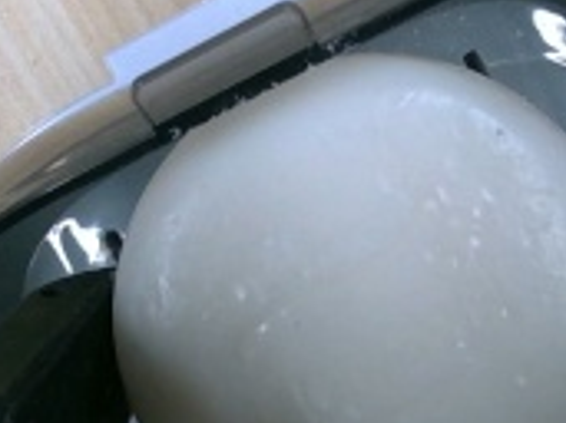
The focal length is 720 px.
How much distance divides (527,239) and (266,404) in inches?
1.29

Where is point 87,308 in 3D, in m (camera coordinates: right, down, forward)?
(-0.023, 0.012, 0.085)

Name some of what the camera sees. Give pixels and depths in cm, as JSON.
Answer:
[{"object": "white egg", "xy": [372, 252], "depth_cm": 7.4}]

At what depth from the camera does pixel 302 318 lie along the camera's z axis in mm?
74

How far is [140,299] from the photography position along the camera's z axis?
0.264ft

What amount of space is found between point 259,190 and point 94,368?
2.9cm

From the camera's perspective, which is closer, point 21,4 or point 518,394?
point 518,394

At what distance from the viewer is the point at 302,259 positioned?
75 millimetres

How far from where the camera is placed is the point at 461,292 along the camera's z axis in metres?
0.074

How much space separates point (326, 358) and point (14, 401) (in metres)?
0.030

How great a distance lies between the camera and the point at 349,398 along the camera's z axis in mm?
74

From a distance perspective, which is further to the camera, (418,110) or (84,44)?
(84,44)

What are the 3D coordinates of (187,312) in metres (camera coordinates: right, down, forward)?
(-0.010, 0.011, 0.078)

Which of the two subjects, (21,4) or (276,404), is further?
(21,4)

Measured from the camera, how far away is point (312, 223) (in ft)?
0.246

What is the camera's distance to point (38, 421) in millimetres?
69

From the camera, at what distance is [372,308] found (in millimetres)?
74
